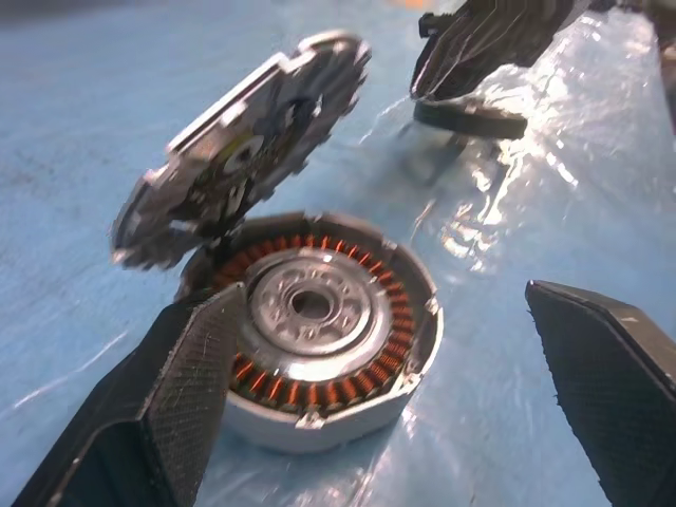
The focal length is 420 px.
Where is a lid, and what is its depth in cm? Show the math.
Pixel: (255, 137)
Opposite edges: (114, 259), (366, 43)
Size in pixels = √((366 - 114)² + (259 - 43)²) = 332 px
True size ≈ 8.6 cm
Depth = focal length · true size / size in pixels = 420 · 8.6 / 332 = 10.9 cm
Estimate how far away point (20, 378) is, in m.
0.144
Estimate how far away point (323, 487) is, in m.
0.133
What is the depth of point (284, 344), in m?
0.133
